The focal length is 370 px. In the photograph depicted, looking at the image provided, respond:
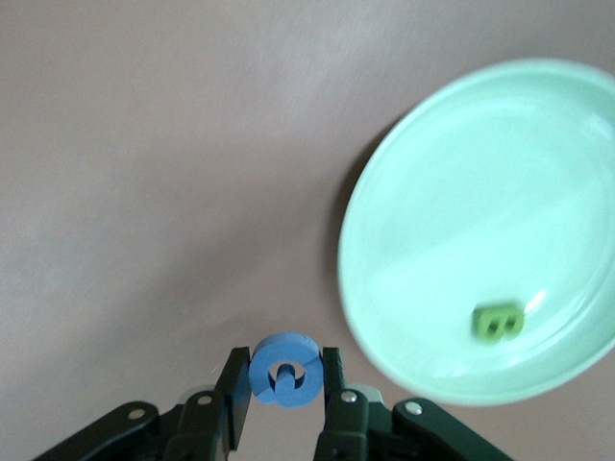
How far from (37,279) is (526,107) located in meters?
0.30

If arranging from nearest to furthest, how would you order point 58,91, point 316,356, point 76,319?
point 316,356 → point 58,91 → point 76,319

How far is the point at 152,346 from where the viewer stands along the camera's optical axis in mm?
232

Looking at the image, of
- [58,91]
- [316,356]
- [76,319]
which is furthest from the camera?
[76,319]

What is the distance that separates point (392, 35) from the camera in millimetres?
197

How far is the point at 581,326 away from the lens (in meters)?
0.24

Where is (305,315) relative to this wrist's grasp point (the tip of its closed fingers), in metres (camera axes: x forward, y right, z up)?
(0.071, 0.008, 0.007)

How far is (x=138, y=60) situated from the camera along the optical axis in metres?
0.19

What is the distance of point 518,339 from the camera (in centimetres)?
24.3

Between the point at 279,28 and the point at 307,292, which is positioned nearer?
the point at 279,28

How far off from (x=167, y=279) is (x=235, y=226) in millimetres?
53

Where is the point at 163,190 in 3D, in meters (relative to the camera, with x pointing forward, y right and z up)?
(0.209, -0.082, 0.023)

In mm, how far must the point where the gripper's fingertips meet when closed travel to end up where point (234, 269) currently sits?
78

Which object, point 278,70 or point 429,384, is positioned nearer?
point 278,70

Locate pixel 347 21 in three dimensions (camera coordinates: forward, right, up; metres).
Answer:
(0.193, 0.020, 0.110)

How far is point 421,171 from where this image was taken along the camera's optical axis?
0.697 ft

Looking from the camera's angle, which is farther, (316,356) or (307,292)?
(307,292)

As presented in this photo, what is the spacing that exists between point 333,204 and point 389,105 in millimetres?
63

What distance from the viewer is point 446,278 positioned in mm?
232

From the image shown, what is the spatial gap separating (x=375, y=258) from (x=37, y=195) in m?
0.19

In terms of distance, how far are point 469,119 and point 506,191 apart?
0.05 metres

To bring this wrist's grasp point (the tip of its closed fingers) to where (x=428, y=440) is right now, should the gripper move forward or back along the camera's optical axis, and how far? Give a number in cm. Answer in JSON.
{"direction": "back", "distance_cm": 6.8}

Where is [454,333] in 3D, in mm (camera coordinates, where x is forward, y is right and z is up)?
(241, 94, -66)

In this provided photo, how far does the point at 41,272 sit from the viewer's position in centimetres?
21.5

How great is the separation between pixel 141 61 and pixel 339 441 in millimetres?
196

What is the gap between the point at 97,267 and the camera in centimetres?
21.7

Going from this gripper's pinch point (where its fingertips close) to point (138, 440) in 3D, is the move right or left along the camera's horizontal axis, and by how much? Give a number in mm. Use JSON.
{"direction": "left", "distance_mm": 37}
